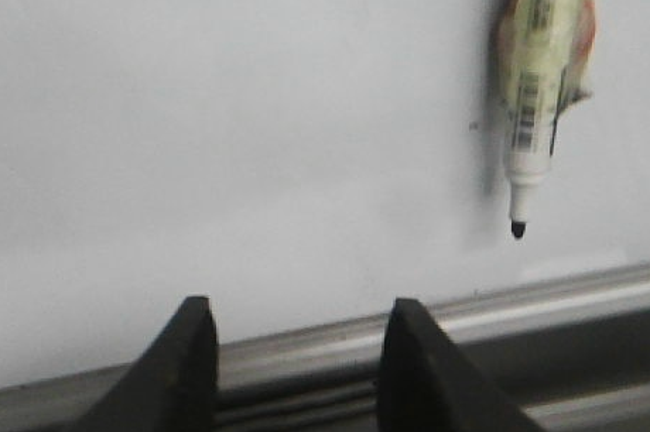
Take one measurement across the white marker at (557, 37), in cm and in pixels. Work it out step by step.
Real size ≈ 2.6 cm
Endpoints: (499, 36), (591, 39)
Size in the image = sqrt((591 - 499)^2 + (39 - 36)^2) = 92 px
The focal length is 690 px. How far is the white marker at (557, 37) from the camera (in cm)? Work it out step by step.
Depth = focal length * real size / size in the image = 690 * 2.6 / 92 = 19.5 cm
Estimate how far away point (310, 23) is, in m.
0.211
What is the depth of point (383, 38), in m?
0.215
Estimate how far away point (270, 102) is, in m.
0.222
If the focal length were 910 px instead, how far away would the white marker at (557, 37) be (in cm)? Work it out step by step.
Depth = focal length * real size / size in the image = 910 * 2.6 / 92 = 25.7 cm
